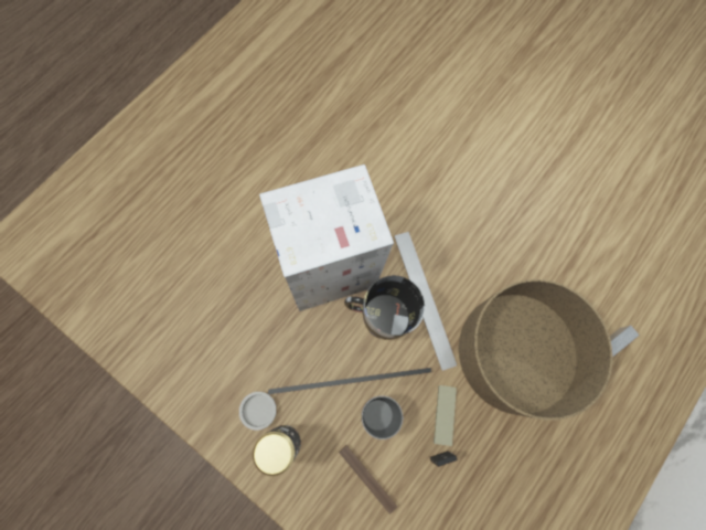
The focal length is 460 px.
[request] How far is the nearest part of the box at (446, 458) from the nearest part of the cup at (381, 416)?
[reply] 0.070m.
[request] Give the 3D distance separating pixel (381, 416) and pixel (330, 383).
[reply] 0.095m.
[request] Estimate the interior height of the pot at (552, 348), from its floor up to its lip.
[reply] 0.094m.
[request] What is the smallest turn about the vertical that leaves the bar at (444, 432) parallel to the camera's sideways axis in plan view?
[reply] 82 degrees.
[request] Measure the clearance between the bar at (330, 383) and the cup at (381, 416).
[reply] 0.027m.
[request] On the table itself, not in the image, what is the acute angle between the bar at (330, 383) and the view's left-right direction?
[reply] 7 degrees.
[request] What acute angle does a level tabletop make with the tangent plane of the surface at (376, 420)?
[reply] 0 degrees.
